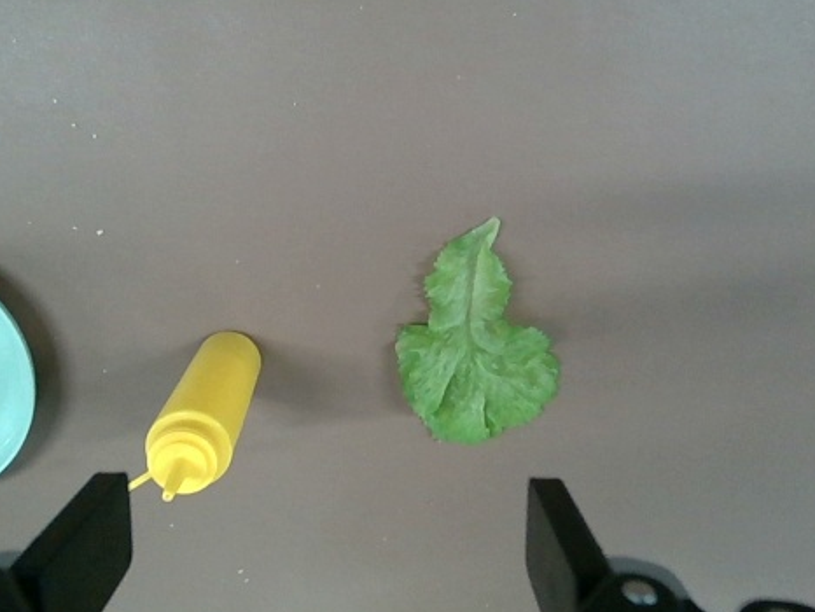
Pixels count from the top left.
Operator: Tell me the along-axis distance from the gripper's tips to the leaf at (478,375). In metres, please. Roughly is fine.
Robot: That'd be 0.33 metres.
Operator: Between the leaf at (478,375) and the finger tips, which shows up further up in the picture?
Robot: The leaf at (478,375) is further up in the picture.
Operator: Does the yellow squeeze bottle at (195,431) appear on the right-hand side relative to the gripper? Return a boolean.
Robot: false
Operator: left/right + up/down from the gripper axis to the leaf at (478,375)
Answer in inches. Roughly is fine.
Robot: In the gripper's own frame, pointing the fingers straight at the leaf at (478,375) calls for a shift of 3 inches to the right and 3 inches down.
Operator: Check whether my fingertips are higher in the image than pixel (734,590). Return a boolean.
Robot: True.
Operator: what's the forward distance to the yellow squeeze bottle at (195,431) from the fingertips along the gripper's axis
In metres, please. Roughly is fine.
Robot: It's 0.19 metres.
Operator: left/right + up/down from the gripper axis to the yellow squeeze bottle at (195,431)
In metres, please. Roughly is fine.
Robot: The alignment correction needed for the yellow squeeze bottle at (195,431) in the gripper's own frame is 0.09 metres to the left and 0.06 metres down.
